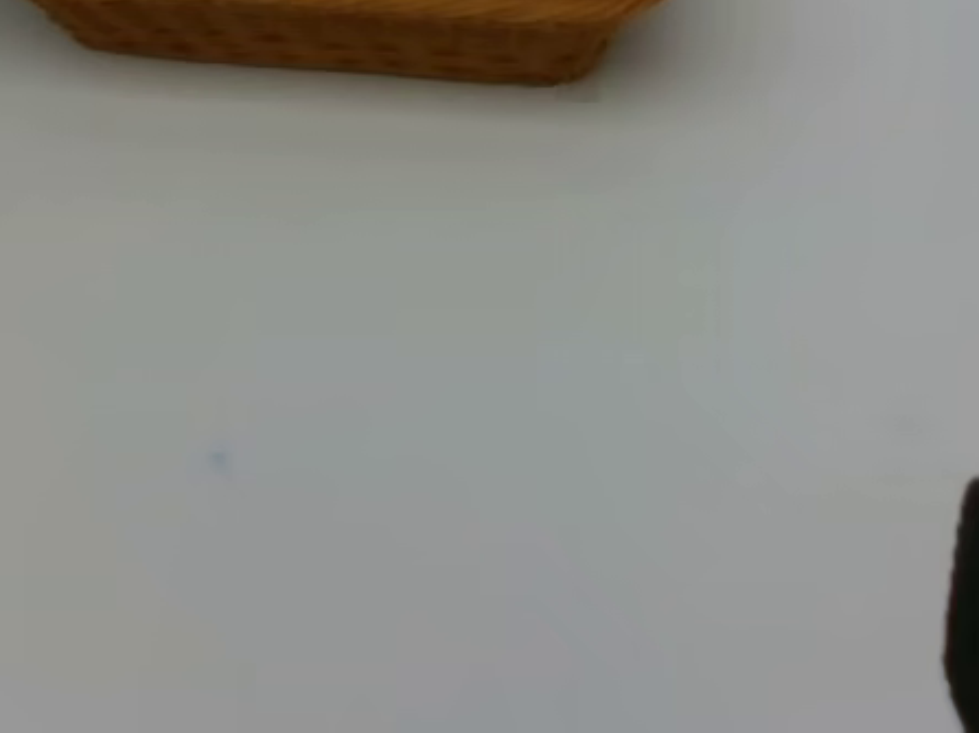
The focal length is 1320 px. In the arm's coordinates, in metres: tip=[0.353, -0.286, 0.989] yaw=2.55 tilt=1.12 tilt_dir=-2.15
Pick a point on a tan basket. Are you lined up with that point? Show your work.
Tan basket: pixel (539, 9)
Going straight down, the gripper lands: below the image
Offset right in the image: about 0.044 m
Offset up in the image: about 0.325 m
Image right, in the arm's axes = (cos(yaw), sin(yaw)) = (cos(2.55), sin(2.55)) = (-0.830, 0.558)
Image up, in the arm's axes = (-sin(yaw), cos(yaw)) = (-0.558, -0.830)
Move = offset right * image right + offset up * image up = 0.044 * (-0.830, 0.558) + 0.325 * (-0.558, -0.830) = (-0.218, -0.245) m
Goal = tip + move = (0.353, -0.286) + (-0.218, -0.245) = (0.135, -0.531) m
Distance to move = sqrt((-0.218)^2 + (-0.245)^2) = 0.328 m
Lined up (within 0.02 m)? 0.328 >= 0.02, so no
